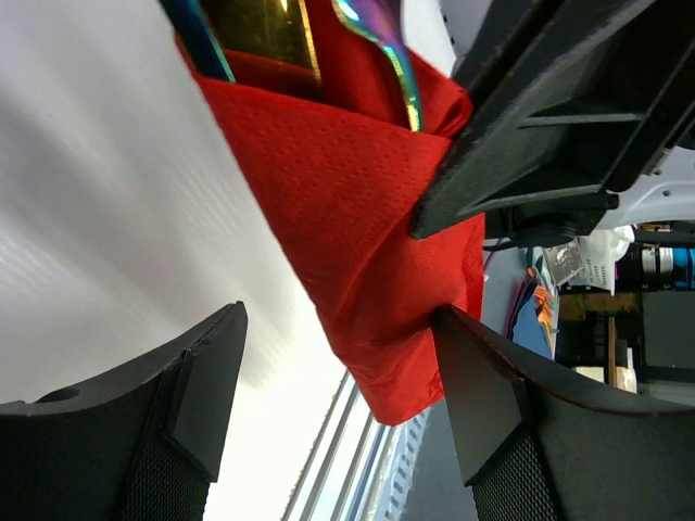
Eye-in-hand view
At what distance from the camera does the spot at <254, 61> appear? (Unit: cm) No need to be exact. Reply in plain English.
The z-distance from the camera to the spot at <254, 61> is 7 cm.

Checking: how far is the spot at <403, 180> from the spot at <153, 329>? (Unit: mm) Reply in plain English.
The distance from the spot at <403, 180> to the spot at <153, 329> is 148 mm.

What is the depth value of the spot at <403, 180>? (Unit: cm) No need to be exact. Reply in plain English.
The camera is separated from the spot at <403, 180> by 9 cm.

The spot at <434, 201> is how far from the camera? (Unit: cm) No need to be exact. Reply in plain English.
From the lens, the spot at <434, 201> is about 9 cm away.

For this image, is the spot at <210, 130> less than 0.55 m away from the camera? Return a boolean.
true

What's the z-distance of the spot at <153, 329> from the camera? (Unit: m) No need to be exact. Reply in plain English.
In this image, the depth of the spot at <153, 329> is roughly 0.19 m.

